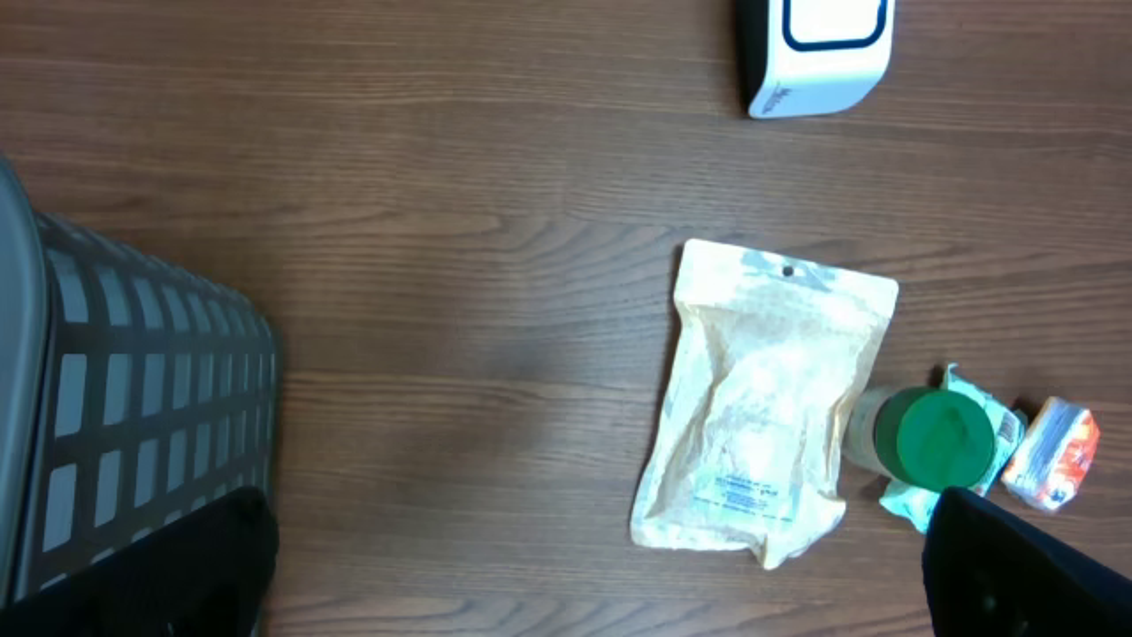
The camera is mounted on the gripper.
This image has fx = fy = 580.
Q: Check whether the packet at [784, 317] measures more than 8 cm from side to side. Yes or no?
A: yes
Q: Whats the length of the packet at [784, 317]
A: The actual length of the packet at [784, 317] is close to 21.7 cm.
